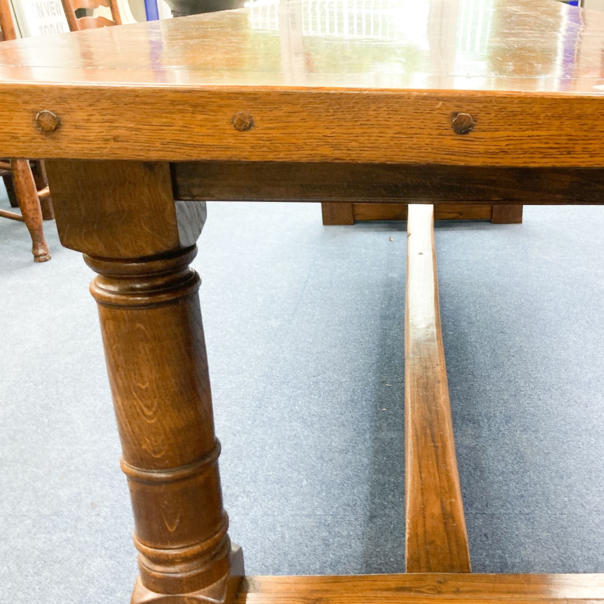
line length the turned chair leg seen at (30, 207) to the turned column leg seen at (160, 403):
1.91 metres
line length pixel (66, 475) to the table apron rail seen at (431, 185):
1.01 metres
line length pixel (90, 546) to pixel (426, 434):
0.55 metres
